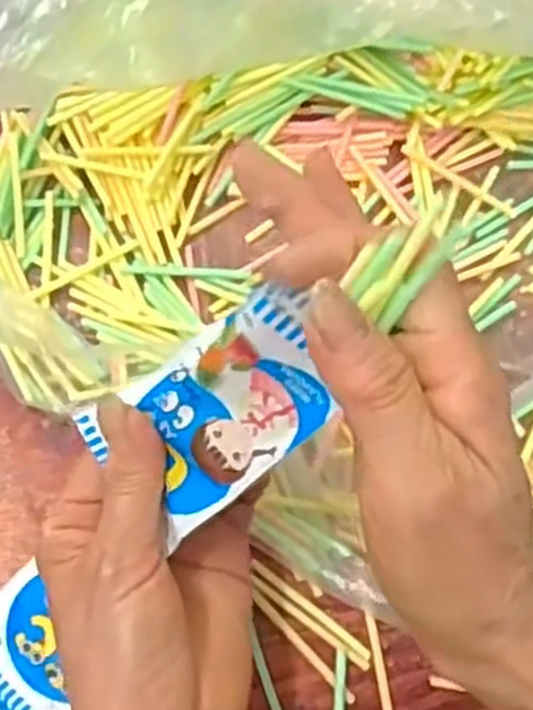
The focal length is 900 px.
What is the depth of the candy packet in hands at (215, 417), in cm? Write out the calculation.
Edges: (302, 293), (171, 548)
True size ≈ 9.1 cm
Apparent size = √((302 - 171)² + (548 - 293)²) = 287 px
Depth = focal length · true size / apparent size = 900 · 9.1 / 287 = 28.5 cm
